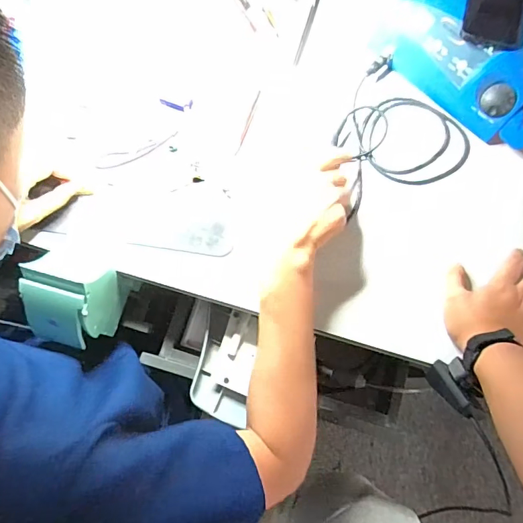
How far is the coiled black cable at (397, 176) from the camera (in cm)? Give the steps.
Endpoints: (352, 189), (468, 136)
True size ≈ 18.0 cm
Size in pixels = √((468 − 352)² + (189 − 136)²) = 128 px
Focal length ≈ 420 px
Depth = focal length × true size / size in pixels = 420 × 18.0 / 128 = 59.1 cm
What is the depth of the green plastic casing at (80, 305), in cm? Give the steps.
Endpoints: (18, 291), (129, 291)
True size ≈ 13.7 cm
Size in pixels = 129 − 18 = 111 px
Depth = focal length × true size / size in pixels = 420 × 13.7 / 111 = 51.8 cm
